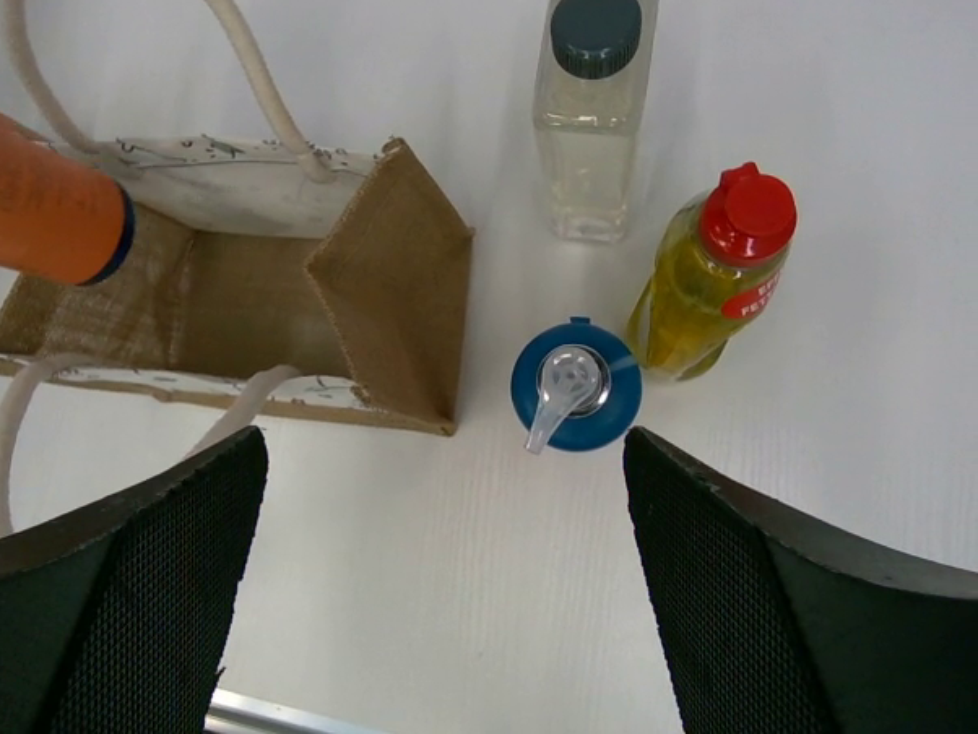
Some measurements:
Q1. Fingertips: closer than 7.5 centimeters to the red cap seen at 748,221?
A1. no

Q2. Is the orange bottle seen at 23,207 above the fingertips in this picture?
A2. Yes.

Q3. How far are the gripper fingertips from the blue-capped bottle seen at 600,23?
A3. Around 19.0 centimeters, I'd say.

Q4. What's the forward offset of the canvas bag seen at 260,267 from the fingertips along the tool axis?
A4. 26.3 centimeters more.

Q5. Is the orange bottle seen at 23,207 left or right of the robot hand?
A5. The answer is left.

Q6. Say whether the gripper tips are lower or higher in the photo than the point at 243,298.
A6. In the photo, the gripper tips appear lower than the point at 243,298.

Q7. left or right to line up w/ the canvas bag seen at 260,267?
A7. Pretty sure it's left.

